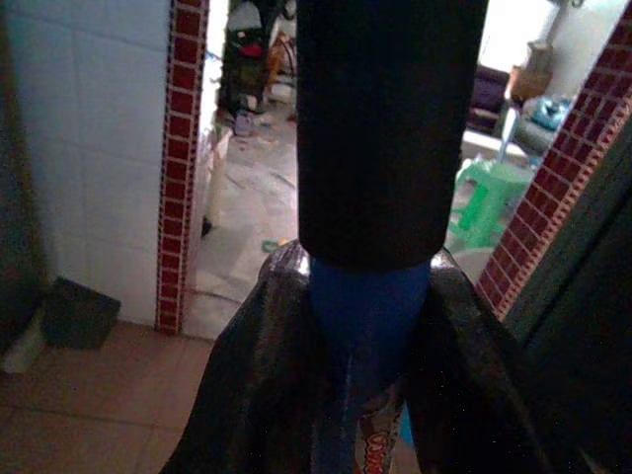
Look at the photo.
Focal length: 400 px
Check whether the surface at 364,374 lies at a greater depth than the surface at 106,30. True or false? False.
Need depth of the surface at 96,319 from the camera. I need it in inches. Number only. 37
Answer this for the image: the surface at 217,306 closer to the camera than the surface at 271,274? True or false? False.
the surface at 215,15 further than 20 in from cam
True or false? True.
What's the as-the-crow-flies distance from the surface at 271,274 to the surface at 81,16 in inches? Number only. 34
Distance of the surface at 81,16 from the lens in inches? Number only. 28
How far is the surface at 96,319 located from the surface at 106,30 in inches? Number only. 25
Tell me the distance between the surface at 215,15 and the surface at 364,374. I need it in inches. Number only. 33
